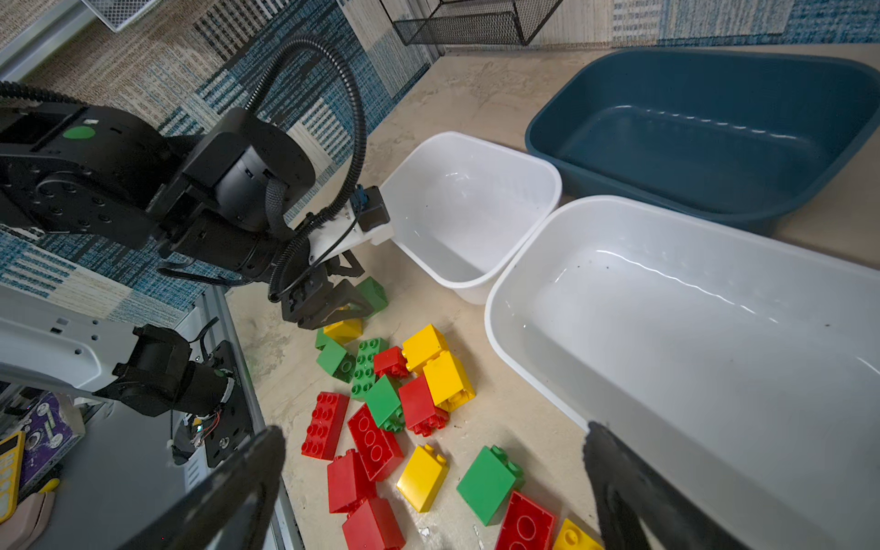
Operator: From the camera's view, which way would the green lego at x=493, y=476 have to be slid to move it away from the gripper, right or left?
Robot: right
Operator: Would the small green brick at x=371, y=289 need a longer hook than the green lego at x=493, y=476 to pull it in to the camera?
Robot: yes
